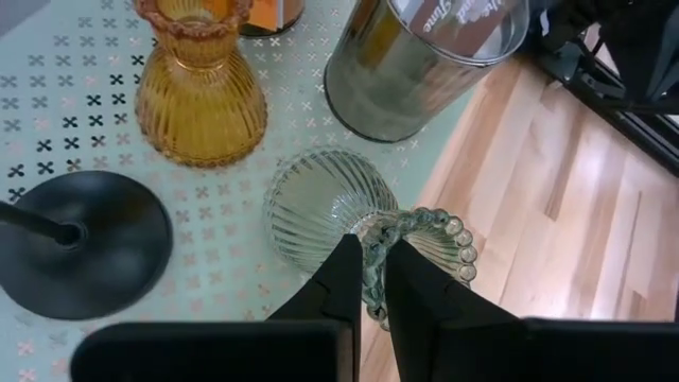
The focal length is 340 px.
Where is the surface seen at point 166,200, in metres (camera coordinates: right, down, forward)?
(-0.091, 0.003, 0.177)

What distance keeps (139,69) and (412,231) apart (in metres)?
0.175

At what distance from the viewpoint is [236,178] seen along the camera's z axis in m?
0.191

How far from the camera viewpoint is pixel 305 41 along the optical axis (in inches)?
8.91

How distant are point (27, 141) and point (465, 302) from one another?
0.207 meters

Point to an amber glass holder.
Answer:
[202, 96]

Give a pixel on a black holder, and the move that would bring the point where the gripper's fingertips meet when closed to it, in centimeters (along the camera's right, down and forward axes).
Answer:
[86, 244], offset (-12.2, 0.3, 3.9)

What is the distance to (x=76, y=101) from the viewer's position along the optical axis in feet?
0.575

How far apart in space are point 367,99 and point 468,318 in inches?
5.83

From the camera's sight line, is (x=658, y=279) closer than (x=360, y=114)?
No

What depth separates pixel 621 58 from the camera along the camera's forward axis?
0.849 ft

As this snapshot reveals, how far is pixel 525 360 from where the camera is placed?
0.036 metres

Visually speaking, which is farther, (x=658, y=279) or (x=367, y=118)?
(x=658, y=279)

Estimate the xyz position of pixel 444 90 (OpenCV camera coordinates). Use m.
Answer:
(0.049, -0.049, 0.163)

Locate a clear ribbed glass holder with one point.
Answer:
(317,212)

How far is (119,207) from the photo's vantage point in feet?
0.525

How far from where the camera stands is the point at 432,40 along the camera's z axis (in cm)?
13.7

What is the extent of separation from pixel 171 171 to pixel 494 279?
0.372 m

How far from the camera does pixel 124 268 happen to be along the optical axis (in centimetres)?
15.6
